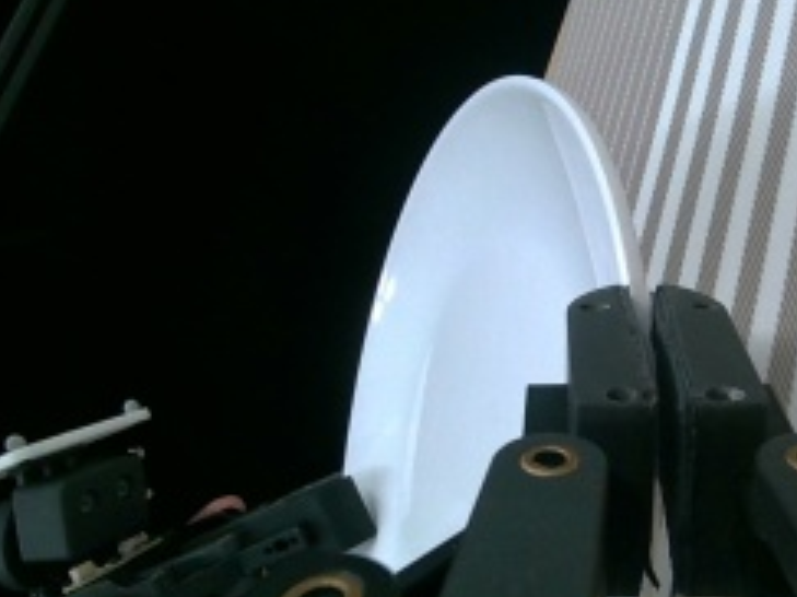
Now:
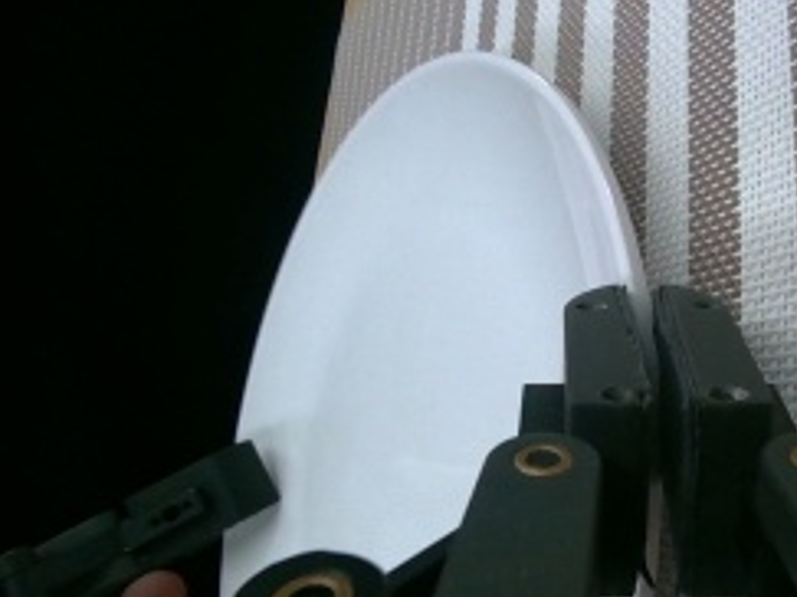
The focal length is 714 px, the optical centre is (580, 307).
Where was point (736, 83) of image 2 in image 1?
out of view
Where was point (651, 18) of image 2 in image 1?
out of view
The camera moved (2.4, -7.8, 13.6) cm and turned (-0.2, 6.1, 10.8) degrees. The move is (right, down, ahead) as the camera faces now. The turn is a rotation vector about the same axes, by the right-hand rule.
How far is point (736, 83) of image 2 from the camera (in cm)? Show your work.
Match in image 1: out of view, so can't triangulate
Estimated depth ≈ 12.0 cm
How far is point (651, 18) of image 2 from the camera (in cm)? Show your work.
Match in image 1: out of view, so can't triangulate
Estimated depth ≈ 14.4 cm
